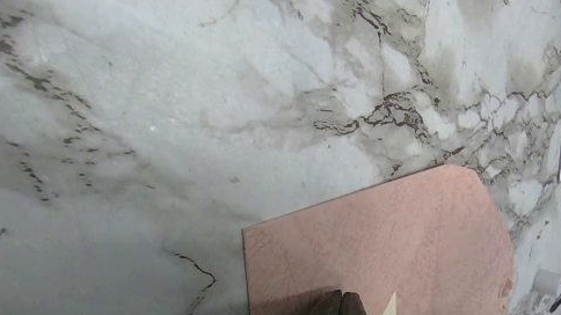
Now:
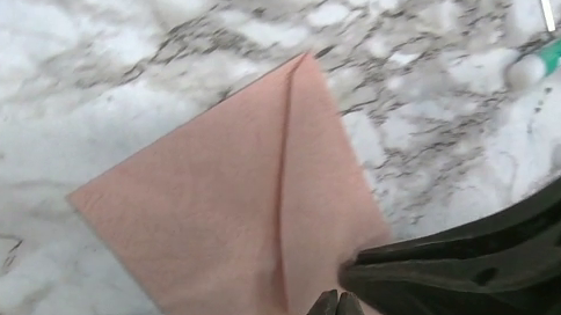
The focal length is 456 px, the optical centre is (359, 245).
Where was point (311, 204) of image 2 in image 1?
[412, 289]
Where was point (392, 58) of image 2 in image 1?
[487, 169]
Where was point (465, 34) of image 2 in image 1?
[524, 162]
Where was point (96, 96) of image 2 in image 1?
[322, 141]
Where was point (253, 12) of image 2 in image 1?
[433, 100]
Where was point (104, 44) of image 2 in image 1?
[344, 92]
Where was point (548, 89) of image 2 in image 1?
[546, 222]
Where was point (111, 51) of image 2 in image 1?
[346, 100]
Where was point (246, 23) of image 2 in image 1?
[427, 108]
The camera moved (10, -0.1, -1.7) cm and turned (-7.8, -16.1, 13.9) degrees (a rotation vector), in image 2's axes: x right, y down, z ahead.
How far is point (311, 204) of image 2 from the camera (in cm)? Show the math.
Same point in image 1: (412, 289)
Lens distortion: small
With the camera's turn undone = (412, 289) rotated by (7.8, 16.1, -13.9) degrees = (551, 196)
Shift in x = 551 - 311 = 240 px
Pixels from centre = 551 - 359 = 192 px
Depth = (focal length · move right - pixels from centre · move ahead) / shift = (456 · 10 - 192 · (-1.7)) / 240 = (4560 - (-326.4)) / 240 = 4886.4 / 240 = 20.4 cm
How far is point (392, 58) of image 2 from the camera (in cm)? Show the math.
Same point in image 1: (487, 169)
Lens distortion: small
With the camera's turn undone = (487, 169) rotated by (7.8, 16.1, -13.9) degrees = (613, 38)
Shift in x = 613 - 392 = 221 px
Pixels from centre = 613 - 359 = 254 px
Depth = (focal length · move right - pixels from centre · move ahead) / shift = (456 · 10 - 254 · (-1.7)) / 221 = (4560 - (-431.8)) / 221 = 4991.8 / 221 = 22.6 cm
